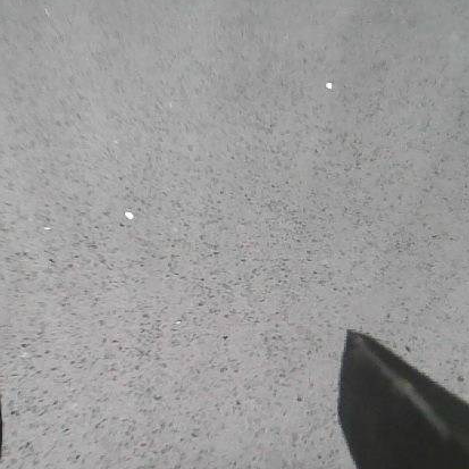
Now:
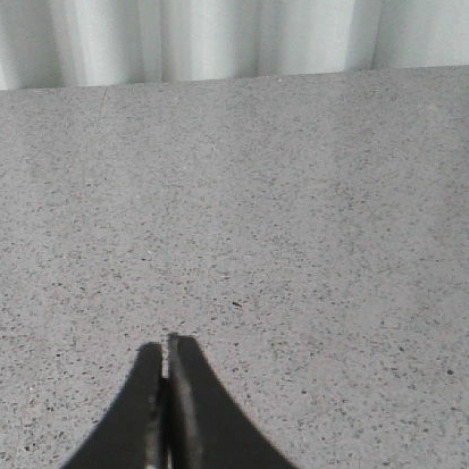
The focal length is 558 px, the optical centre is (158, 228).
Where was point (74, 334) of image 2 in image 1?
[42, 319]
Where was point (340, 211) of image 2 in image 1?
[345, 171]
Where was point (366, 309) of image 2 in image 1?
[370, 298]
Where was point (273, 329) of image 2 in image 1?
[266, 320]
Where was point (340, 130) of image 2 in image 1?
[349, 62]
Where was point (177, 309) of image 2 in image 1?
[160, 291]
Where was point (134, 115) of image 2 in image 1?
[113, 30]
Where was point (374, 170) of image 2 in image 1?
[386, 118]
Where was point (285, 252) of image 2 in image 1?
[283, 222]
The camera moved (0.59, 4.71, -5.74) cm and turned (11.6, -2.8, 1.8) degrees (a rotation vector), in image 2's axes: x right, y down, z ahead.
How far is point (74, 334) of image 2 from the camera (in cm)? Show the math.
Match in image 1: (42, 319)
Lens distortion: small
With the camera's turn undone = (42, 319) rotated by (-11.6, 2.8, -1.8) degrees = (69, 443)
Parallax in y = 443 - 334 = 109 px
Pixels from centre = 443 - 228 = 215 px
Depth = (focal length * move down - pixels from centre * move ahead) / parallax = (558 * 4.71 - 215 * (-5.74)) / 109 = (2628.18 - (-1234.1)) / 109 = 3862.28 / 109 = 35.4 cm
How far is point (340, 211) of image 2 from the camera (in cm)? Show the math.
Match in image 1: (345, 171)
Lens distortion: small
With the camera's turn undone = (345, 171) rotated by (-11.6, 2.8, -1.8) degrees = (376, 278)
Parallax in y = 278 - 211 = 67 px
Pixels from centre = 278 - 228 = 50 px
Depth = (focal length * move down - pixels from centre * move ahead) / parallax = (558 * 4.71 - 50 * (-5.74)) / 67 = (2628.18 - (-287)) / 67 = 2915.18 / 67 = 43.5 cm
